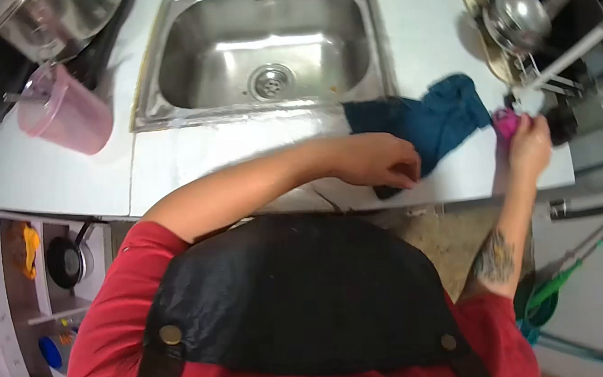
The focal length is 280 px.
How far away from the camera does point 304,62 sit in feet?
2.05

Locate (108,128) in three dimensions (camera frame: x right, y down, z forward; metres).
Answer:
(-0.365, -0.104, 0.427)

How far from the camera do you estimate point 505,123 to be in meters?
0.36

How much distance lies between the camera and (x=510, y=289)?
291 mm

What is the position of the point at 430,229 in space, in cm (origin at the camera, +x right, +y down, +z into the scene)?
(61.3, 20.4, 124.1)

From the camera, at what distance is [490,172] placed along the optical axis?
15.37 inches

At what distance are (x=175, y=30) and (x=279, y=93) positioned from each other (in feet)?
0.98

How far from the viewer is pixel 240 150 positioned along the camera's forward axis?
413 millimetres

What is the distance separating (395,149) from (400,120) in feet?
0.43

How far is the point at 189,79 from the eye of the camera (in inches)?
22.93

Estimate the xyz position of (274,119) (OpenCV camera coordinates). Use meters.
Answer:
(-0.041, -0.105, 0.418)

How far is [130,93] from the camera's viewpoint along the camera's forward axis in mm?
435

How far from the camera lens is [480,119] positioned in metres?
0.40

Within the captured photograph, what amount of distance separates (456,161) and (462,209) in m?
0.97

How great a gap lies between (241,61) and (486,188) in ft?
2.12

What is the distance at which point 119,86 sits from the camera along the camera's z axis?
439 millimetres

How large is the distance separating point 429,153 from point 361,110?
0.13 meters

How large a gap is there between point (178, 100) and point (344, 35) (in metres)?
0.40
